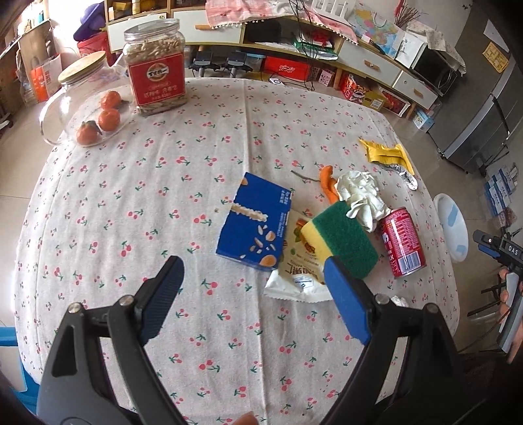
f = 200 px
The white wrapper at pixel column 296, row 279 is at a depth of 0.187 meters.
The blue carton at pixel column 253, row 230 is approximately 0.057 meters in width.
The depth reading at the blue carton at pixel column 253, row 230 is 0.185 meters.
